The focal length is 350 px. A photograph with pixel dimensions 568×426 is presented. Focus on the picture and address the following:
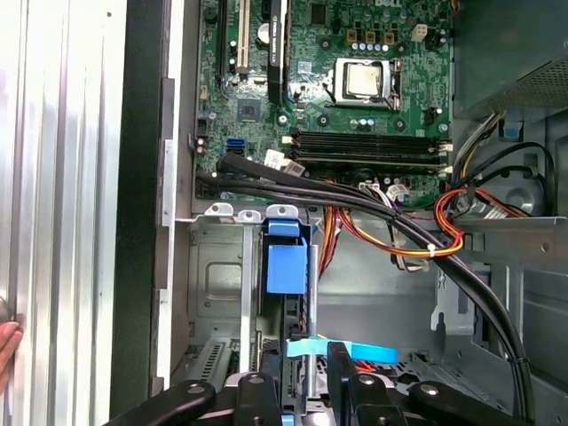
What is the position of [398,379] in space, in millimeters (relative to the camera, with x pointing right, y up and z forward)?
(99, -140, 301)

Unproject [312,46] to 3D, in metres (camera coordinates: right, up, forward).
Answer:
(0.028, 0.166, 0.340)

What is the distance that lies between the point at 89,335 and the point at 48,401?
0.074 m

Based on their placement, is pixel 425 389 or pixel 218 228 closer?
pixel 425 389

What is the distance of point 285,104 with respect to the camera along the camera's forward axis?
336 millimetres

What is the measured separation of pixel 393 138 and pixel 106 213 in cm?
28.9

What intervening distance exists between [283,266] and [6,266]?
1.003ft

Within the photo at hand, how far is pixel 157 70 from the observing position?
0.570 feet

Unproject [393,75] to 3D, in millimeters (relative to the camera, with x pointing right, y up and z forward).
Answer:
(106, 137, 338)

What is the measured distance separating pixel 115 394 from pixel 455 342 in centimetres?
28.9

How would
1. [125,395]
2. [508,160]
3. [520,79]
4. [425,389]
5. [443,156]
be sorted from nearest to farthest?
[425,389], [125,395], [520,79], [443,156], [508,160]

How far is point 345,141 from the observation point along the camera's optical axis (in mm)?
331

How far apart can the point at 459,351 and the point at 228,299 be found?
220 mm

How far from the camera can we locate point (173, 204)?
179mm

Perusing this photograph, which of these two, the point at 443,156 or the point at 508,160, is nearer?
the point at 443,156

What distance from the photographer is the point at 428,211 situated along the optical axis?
344 millimetres

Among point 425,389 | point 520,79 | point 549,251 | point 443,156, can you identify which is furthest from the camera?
point 443,156

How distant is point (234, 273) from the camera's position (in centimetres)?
34.1

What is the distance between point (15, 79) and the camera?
340 millimetres

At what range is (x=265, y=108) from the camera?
335 mm

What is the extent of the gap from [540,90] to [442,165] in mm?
92

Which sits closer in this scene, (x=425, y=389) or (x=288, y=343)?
(x=425, y=389)

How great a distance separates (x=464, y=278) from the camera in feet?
0.826
